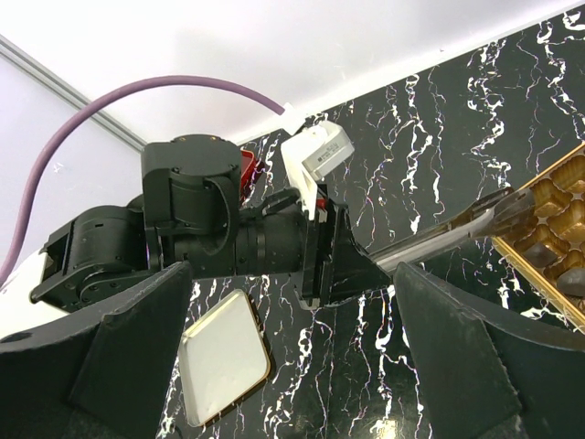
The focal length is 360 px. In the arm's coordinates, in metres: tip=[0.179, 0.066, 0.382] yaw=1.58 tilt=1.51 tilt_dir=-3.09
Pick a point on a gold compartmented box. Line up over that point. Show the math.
Gold compartmented box: at (545, 247)
Spot straight below the gripper: (482, 401)
Gap right in the image ≈ 0.116 m
Gap up in the image ≈ 0.145 m
Image right, in the arm's axes = (cos(yaw), sin(yaw)) = (cos(1.58), sin(1.58)) = (-0.009, 1.000)
Image up, in the arm's axes = (-sin(yaw), cos(yaw)) = (-1.000, -0.009)
Move = gap right × image right + gap up × image up = 0.116 × (-0.009, 1.000) + 0.145 × (-1.000, -0.009) = (-0.146, 0.115) m
New position = tip + move = (0.179, 0.066) + (-0.146, 0.115) = (0.033, 0.181) m
Distance to move = √((-0.146)² + 0.115²) = 0.186 m
Lined up already (within 0.02 m)? 0.186 ≥ 0.02, so no
